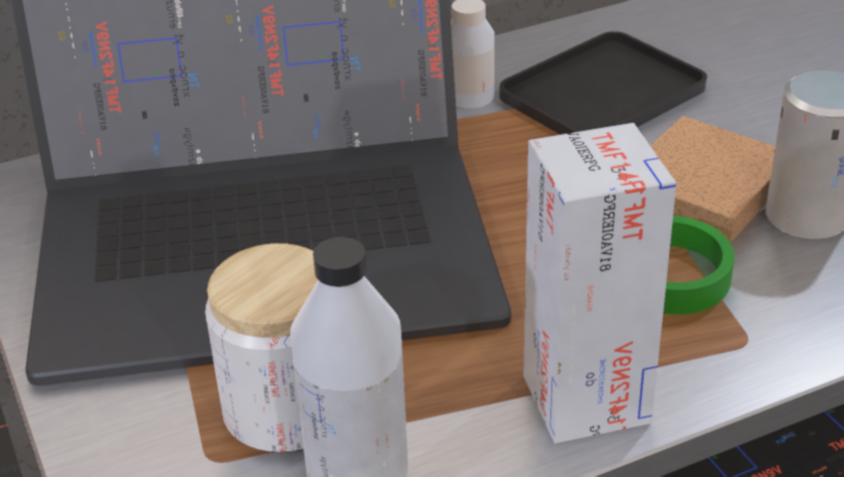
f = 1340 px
depth reading for the bottle located at column 472, row 54: 1211 millimeters
the box located at column 595, row 278 range from camera: 820 millimeters
further back: the jar located at column 259, row 342 or the point at column 275, row 229: the point at column 275, row 229
line length the bottle located at column 472, row 54 to the jar located at column 259, row 342: 462 millimeters
further back: the point at column 798, row 66 or the point at column 203, row 272: the point at column 798, row 66
the point at column 626, row 374 depth (from camera): 877 millimeters
